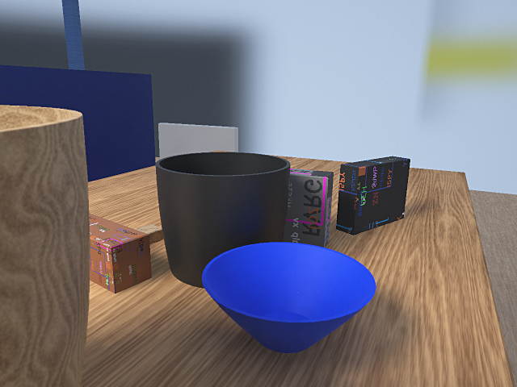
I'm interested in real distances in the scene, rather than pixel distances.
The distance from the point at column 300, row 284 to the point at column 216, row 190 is 0.08 m.
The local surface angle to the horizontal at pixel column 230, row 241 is 85°.
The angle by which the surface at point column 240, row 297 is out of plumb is 39°.
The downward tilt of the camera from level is 15°.
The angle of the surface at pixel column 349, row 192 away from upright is 0°.
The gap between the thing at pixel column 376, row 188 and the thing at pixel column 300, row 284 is 0.13 m.
